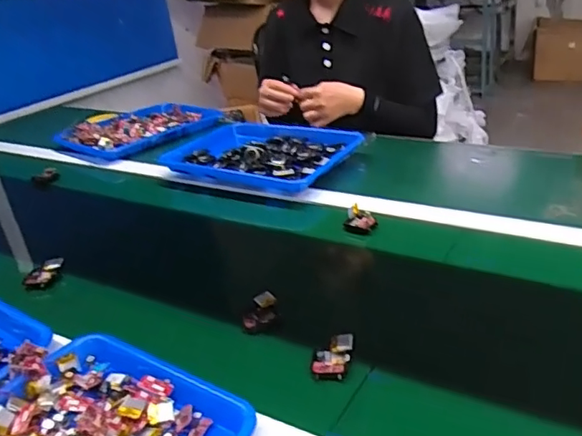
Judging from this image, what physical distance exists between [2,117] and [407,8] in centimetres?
124.9

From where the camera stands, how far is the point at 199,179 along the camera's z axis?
3.187ft

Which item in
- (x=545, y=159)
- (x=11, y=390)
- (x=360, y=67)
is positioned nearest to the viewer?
(x=11, y=390)

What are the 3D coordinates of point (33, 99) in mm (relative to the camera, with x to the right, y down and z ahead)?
(-795, -369, 1771)

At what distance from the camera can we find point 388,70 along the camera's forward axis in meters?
1.064

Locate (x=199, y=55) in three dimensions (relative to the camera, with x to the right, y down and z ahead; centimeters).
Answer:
(-39.2, -71.2, 240.7)

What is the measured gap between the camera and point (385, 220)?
762 mm

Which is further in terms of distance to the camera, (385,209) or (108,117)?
(108,117)

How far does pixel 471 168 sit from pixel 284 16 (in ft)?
1.825

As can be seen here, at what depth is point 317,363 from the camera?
0.535 m

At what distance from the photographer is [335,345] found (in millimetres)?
541

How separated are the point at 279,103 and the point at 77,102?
121.8cm

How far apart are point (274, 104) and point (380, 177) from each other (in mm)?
286

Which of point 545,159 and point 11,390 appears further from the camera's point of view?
point 545,159

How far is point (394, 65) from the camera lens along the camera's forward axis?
3.488 ft

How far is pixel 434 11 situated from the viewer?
5.082 ft

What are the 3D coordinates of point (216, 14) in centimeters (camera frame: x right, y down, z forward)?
(-31.3, -87.2, 234.7)

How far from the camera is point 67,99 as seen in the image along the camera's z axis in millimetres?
1928

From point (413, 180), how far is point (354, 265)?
0.414 m

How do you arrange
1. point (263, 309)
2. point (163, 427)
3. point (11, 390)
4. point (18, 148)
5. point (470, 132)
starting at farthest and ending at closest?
point (470, 132)
point (18, 148)
point (263, 309)
point (11, 390)
point (163, 427)

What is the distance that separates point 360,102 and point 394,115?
0.293ft

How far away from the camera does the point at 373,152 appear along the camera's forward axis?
1018 mm
